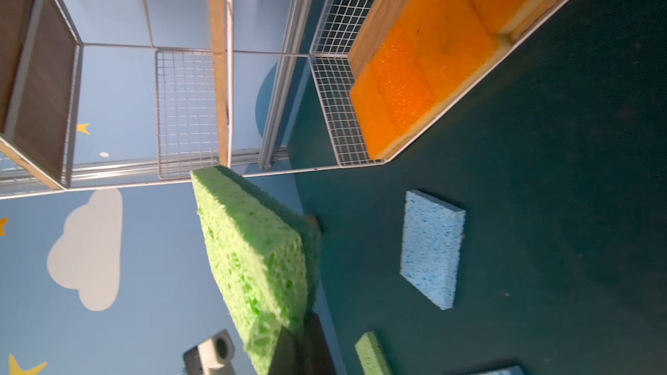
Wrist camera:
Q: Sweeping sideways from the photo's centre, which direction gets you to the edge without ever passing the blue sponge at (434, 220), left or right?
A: Left
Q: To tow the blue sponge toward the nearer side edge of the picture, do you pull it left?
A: No
